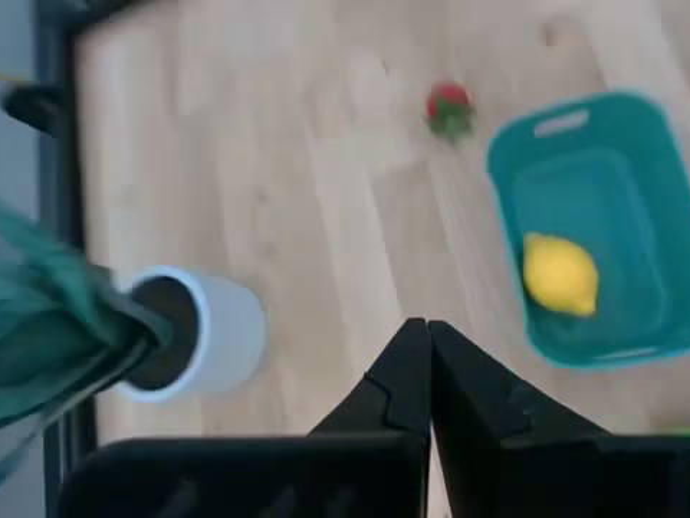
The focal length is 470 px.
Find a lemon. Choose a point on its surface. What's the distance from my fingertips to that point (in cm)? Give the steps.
Where the fingertips would meet: at (432, 345), depth: about 11.0 cm
Lemon: at (559, 266), depth: about 28.0 cm
Ahead = object depth - fingertip depth = 28.0 - 11.0 = 17.0 cm
Right of the fingertips: about 9.3 cm
Down from the fingertips: about -1.7 cm
Distance = sqrt(ahead^2 + right^2 + down^2) = sqrt(17.0^2 + 9.3^2 + (-1.7)^2) = 19.5 cm
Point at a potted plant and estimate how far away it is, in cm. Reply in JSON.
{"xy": [38, 337], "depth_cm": 22.7}
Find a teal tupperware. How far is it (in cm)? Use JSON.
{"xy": [584, 163], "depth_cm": 32.5}
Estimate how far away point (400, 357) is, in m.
0.084
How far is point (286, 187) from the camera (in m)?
0.401
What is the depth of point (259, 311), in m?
0.373
